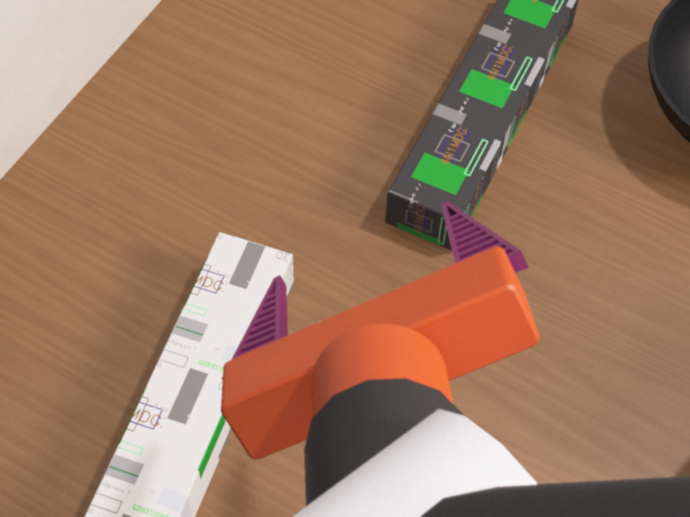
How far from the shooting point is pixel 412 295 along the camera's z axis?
492mm

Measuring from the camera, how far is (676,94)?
845 mm

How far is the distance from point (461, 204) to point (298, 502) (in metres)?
0.200

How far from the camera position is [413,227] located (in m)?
0.790

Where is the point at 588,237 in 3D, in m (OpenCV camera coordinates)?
(0.151, -0.013, 0.799)

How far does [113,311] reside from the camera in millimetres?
767

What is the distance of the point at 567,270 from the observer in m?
0.786

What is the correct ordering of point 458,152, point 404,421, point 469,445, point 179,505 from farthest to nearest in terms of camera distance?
point 458,152 > point 179,505 > point 404,421 > point 469,445

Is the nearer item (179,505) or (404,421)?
(404,421)

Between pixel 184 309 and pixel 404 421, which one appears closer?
pixel 404 421

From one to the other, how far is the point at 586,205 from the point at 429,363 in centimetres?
38.0

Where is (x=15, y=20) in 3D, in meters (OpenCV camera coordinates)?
(-0.191, -0.138, 0.748)

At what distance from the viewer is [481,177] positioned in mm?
779

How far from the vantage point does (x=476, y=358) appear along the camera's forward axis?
0.483 meters

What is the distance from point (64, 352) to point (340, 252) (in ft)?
0.575

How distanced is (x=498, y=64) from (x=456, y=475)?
0.497 metres

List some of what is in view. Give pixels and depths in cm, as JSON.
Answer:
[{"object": "box", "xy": [478, 115], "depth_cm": 80.2}]

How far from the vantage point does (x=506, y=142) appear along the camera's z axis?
81.6 centimetres
